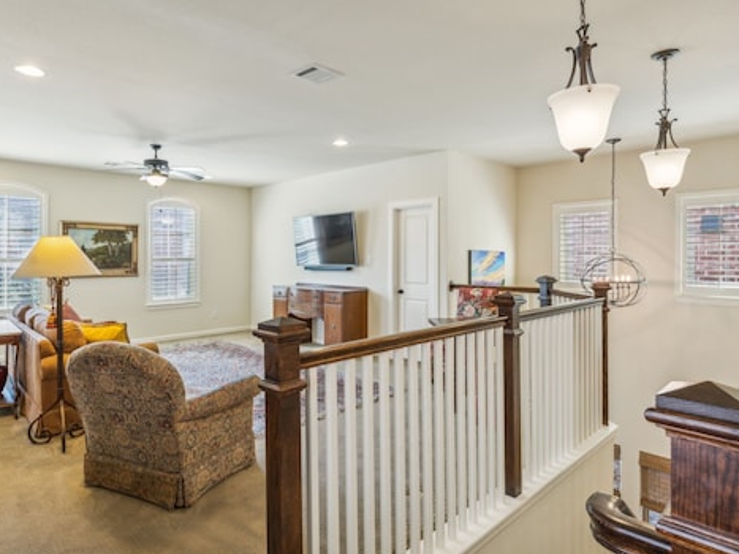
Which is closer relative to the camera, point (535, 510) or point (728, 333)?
point (535, 510)

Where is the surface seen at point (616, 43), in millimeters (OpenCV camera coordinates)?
(1454, -1398, 2906)

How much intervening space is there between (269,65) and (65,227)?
477 cm

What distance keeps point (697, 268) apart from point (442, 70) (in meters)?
4.08

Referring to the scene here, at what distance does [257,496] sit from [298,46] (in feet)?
8.75

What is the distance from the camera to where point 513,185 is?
6.94m

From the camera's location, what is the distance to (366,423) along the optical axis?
1.84m

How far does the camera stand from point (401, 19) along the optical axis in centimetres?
248

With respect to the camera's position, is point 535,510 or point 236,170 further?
point 236,170

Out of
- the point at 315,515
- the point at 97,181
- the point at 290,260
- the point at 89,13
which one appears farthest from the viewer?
the point at 290,260

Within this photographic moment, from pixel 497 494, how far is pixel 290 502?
1.49 m

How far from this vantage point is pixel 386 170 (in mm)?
6391

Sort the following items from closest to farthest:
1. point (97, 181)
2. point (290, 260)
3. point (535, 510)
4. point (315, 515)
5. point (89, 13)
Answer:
point (315, 515) < point (89, 13) < point (535, 510) < point (97, 181) < point (290, 260)

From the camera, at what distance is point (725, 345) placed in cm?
543

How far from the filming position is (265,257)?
8.24 meters

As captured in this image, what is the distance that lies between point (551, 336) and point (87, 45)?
10.9 ft

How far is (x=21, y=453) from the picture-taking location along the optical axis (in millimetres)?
3120

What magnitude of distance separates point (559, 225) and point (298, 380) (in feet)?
19.2

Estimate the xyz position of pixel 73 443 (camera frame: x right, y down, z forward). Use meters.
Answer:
(-2.19, 1.23, 3.30)

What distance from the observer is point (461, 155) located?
5.89m

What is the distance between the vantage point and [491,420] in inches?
101

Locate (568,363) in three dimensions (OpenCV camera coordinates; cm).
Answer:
(130, 56, 330)

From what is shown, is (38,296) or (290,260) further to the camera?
(290,260)
